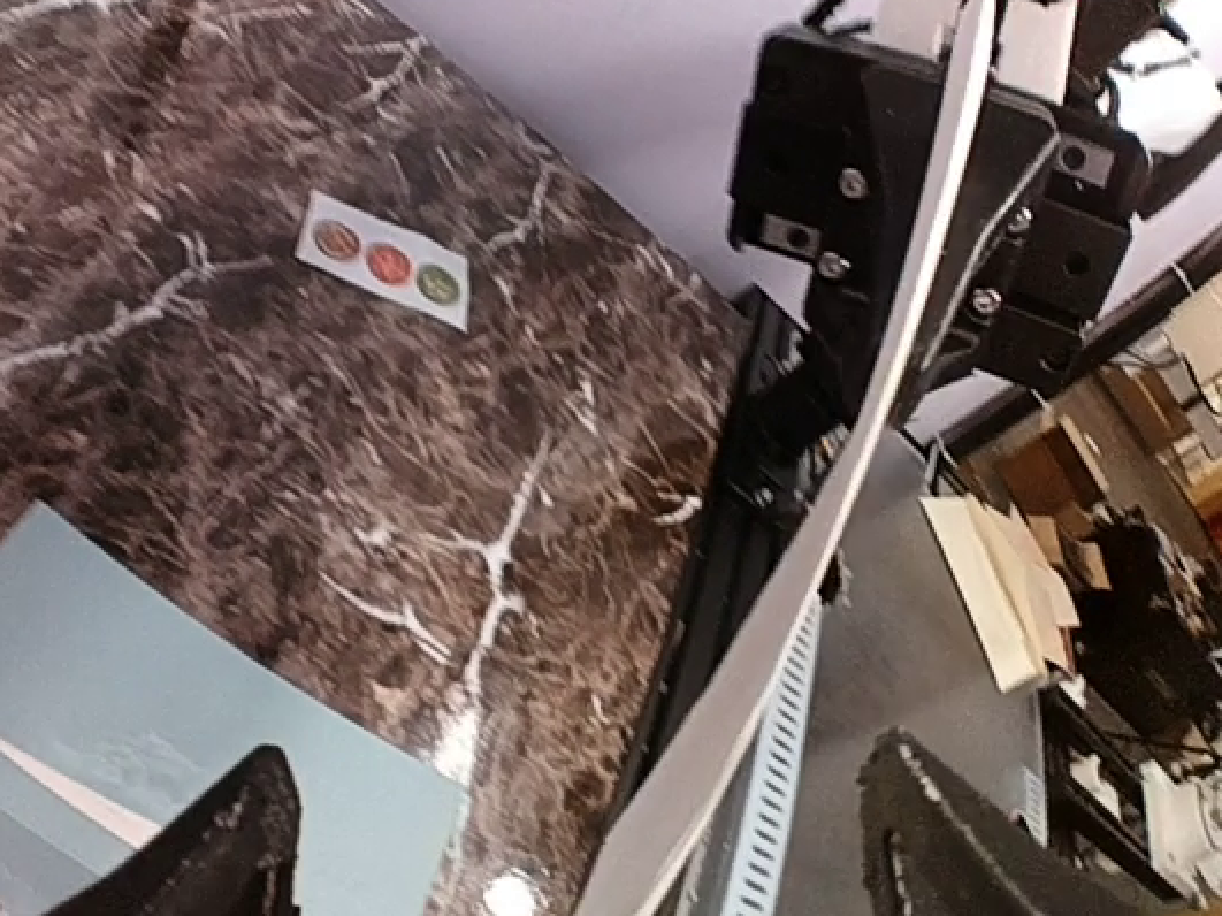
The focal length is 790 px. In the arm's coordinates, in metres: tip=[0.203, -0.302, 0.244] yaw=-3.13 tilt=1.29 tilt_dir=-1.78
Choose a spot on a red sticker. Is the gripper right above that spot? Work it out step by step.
Red sticker: pixel (387, 261)
Where the gripper would land: (207, 890)
Offset right in the image ≈ 0.016 m
Offset up in the image ≈ 0.363 m
Image right, in the arm's axes = (cos(yaw), sin(yaw)) = (cos(-3.13), sin(-3.13)) = (-1.000, -0.012)
Image up, in the arm's axes = (-sin(yaw), cos(yaw)) = (0.012, -1.000)
Move = offset right · image right + offset up · image up = 0.016 · (-1.000, -0.012) + 0.363 · (0.012, -1.000) = (-0.012, -0.363) m
Goal = tip + move = (0.203, -0.302) + (-0.012, -0.363) = (0.191, -0.665) m
Distance to move = √((-0.012)² + (-0.363)²) = 0.363 m
Lined up (within 0.02 m)? 0.363 ≥ 0.02, so no
